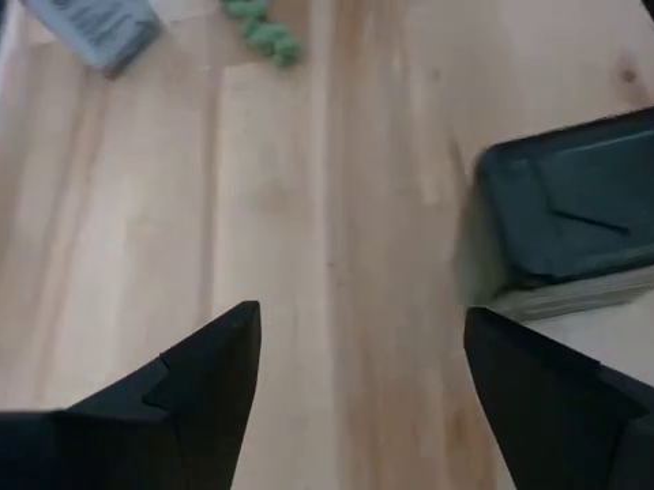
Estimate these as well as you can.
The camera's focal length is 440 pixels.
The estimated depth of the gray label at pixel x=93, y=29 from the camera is 201 mm.
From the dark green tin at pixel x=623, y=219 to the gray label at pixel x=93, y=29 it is 223 mm.
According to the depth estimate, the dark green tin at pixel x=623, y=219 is 80 mm from the camera.
